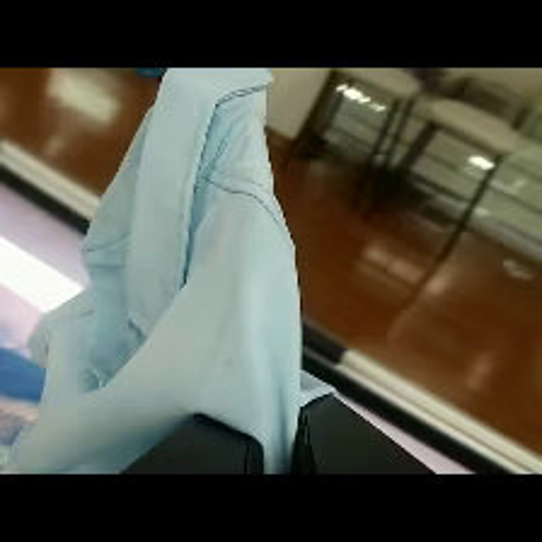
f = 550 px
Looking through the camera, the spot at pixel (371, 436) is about 12.0 cm away.
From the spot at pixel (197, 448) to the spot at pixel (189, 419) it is 1.3 cm.
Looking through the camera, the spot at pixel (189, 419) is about 12.2 cm away.
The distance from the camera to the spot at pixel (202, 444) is 11.2 cm.
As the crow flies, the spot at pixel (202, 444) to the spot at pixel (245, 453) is 0.9 cm.
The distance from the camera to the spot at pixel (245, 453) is 11.3 cm.
